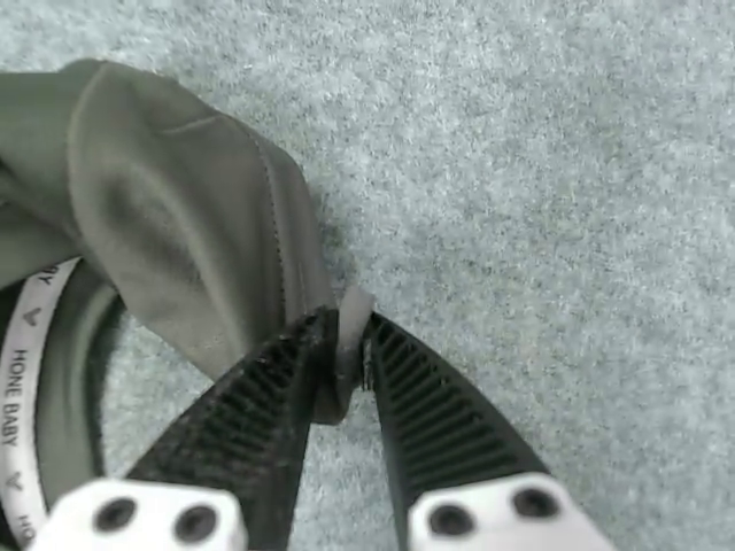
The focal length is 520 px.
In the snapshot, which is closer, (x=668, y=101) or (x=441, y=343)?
(x=441, y=343)

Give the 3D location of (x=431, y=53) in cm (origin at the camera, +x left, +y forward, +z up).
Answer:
(-2.5, 18.4, 7.5)

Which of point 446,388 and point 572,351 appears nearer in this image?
point 446,388

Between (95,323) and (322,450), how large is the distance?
3.04 inches

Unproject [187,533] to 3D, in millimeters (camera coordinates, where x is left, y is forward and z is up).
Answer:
(25, 75, -38)

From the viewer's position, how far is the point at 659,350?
0.188m

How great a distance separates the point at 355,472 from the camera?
0.164 meters

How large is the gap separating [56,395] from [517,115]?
0.569 ft

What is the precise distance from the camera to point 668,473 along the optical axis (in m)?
0.183

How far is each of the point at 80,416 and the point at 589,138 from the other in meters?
0.191

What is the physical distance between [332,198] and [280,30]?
0.193 feet

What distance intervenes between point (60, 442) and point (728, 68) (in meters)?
0.269

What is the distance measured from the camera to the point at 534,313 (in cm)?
18.1

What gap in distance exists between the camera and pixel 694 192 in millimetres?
196

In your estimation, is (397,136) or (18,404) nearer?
(18,404)

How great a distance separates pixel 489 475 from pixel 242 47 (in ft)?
0.490

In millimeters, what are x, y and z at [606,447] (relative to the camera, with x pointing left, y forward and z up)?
(-84, 180, -62)

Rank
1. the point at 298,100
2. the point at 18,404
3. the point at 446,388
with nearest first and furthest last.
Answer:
the point at 446,388 < the point at 18,404 < the point at 298,100

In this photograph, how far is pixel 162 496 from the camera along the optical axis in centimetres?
7.6

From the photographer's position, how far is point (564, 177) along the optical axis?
0.188 metres

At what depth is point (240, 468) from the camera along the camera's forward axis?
0.280 ft

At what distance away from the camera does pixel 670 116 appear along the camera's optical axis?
0.649ft

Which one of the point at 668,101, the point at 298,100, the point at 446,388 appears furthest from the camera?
the point at 668,101
